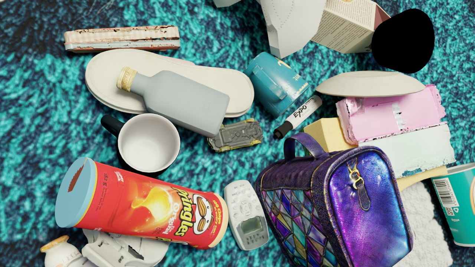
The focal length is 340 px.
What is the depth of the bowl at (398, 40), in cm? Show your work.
Endpoints: (408, 9), (408, 73)
Actual size ~ 12.2 cm
Size in pixels = 73 - 9 = 64 px
Depth = focal length * actual size / size in pixels = 340 * 12.2 / 64 = 64.8 cm
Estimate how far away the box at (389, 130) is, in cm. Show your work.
Endpoints: (343, 133), (445, 112)
Actual size ~ 18.9 cm
Size in pixels = sqrt((445 - 343)**2 + (133 - 112)**2) = 104 px
Depth = focal length * actual size / size in pixels = 340 * 18.9 / 104 = 61.8 cm
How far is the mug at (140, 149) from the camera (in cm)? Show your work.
Endpoints: (102, 125), (174, 125)
Actual size ~ 10.7 cm
Size in pixels = 174 - 102 = 72 px
Depth = focal length * actual size / size in pixels = 340 * 10.7 / 72 = 50.5 cm
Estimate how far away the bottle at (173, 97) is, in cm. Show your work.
Endpoints: (119, 74), (223, 118)
Actual size ~ 17.0 cm
Size in pixels = sqrt((223 - 119)**2 + (118 - 74)**2) = 113 px
Depth = focal length * actual size / size in pixels = 340 * 17.0 / 113 = 51.2 cm
